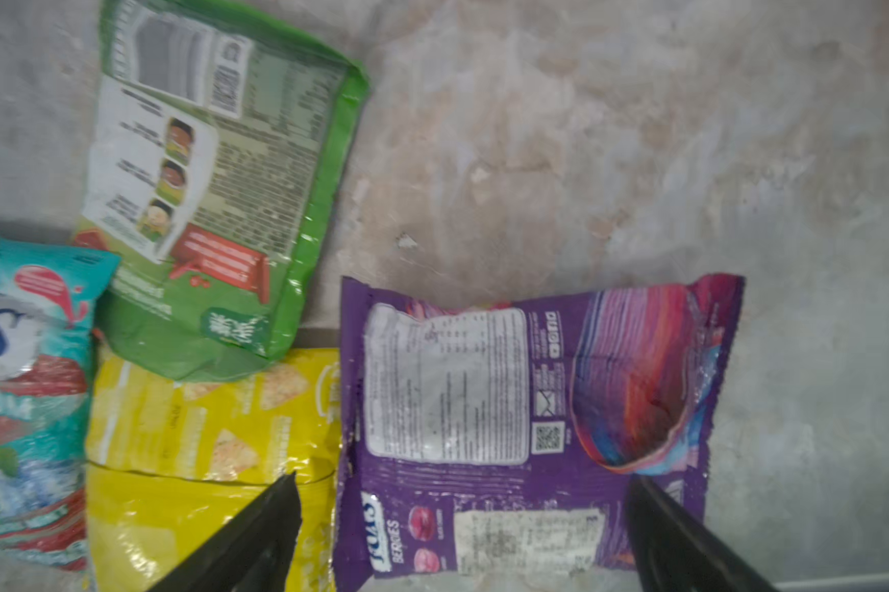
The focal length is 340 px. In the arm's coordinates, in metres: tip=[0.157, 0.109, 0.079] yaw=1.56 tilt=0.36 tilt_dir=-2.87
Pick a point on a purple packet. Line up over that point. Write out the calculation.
Purple packet: pixel (508, 407)
Where the gripper would land: (469, 434)
Offset right in the picture ~ 0.014 m
Offset up in the picture ~ 0.010 m
Picture right, in the arm's axes = (cos(yaw), sin(yaw)) = (cos(1.56), sin(1.56)) = (0.011, 1.000)
Picture up, in the arm's axes = (-sin(yaw), cos(yaw)) = (-1.000, 0.011)
Move = offset right * picture right + offset up * picture up = 0.014 * (0.011, 1.000) + 0.010 * (-1.000, 0.011) = (-0.010, 0.014) m
New position = tip + move = (0.157, 0.109) + (-0.010, 0.014) = (0.147, 0.123) m
Distance to move = sqrt((-0.010)**2 + 0.014**2) = 0.017 m
Lined up before the move (within 0.02 m)? 0.017 < 0.02, so yes
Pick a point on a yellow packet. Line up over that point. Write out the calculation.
Yellow packet: pixel (256, 428)
Where the gripper would land: (469, 434)
Offset right in the picture ~ -0.090 m
Offset up in the picture ~ -0.006 m
Picture right, in the arm's axes = (cos(yaw), sin(yaw)) = (cos(1.56), sin(1.56)) = (0.011, 1.000)
Picture up, in the arm's axes = (-sin(yaw), cos(yaw)) = (-1.000, 0.011)
Move = offset right * picture right + offset up * picture up = -0.090 * (0.011, 1.000) + (-0.006) * (-1.000, 0.011) = (0.005, -0.090) m
New position = tip + move = (0.157, 0.109) + (0.005, -0.090) = (0.162, 0.019) m
Distance to move = sqrt(0.005**2 + (-0.090)**2) = 0.090 m
Lined up before the move (within 0.02 m)? 0.090 >= 0.02, so no
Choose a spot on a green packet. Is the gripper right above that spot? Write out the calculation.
Green packet: pixel (229, 101)
Where the gripper would land: (469, 434)
Offset right in the picture ~ -0.100 m
Offset up in the picture ~ 0.121 m
Picture right, in the arm's axes = (cos(yaw), sin(yaw)) = (cos(1.56), sin(1.56)) = (0.011, 1.000)
Picture up, in the arm's axes = (-sin(yaw), cos(yaw)) = (-1.000, 0.011)
Move = offset right * picture right + offset up * picture up = -0.100 * (0.011, 1.000) + 0.121 * (-1.000, 0.011) = (-0.122, -0.099) m
New position = tip + move = (0.157, 0.109) + (-0.122, -0.099) = (0.035, 0.010) m
Distance to move = sqrt((-0.122)**2 + (-0.099)**2) = 0.157 m
Lined up (within 0.02 m)? 0.157 >= 0.02, so no
